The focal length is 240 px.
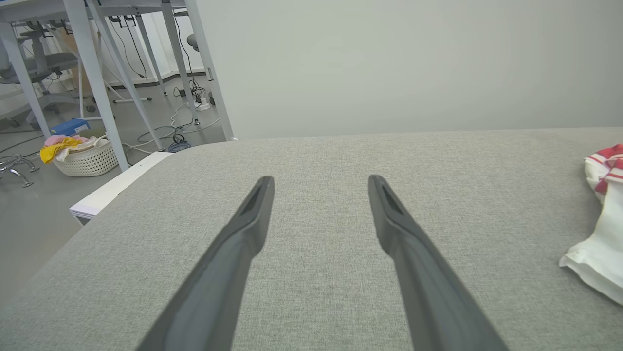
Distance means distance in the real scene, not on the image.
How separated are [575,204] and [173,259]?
431 millimetres

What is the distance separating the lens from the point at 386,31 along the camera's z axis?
0.543 m

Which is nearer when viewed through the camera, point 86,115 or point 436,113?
point 436,113

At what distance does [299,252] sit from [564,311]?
21.2 cm

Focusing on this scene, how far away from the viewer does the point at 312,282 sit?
8.04 inches

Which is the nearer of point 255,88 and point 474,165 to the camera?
point 474,165

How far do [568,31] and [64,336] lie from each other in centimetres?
95.7

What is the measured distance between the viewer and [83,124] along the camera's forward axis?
1.262 m

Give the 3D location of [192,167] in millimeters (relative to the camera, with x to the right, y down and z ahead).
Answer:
(-199, 0, 397)

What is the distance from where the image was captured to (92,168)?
1.090 meters

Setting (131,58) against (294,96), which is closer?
(294,96)

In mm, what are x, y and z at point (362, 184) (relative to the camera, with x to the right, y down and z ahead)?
(67, 21, 302)

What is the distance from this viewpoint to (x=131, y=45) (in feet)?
7.748

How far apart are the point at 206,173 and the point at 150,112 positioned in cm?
200.5

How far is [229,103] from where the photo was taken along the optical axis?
0.695 m

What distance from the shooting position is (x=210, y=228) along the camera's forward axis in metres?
0.268

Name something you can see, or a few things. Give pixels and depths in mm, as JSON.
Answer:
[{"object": "laundry basket", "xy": [87, 160], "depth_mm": 1060}]

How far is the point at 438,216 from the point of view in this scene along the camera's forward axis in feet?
0.810
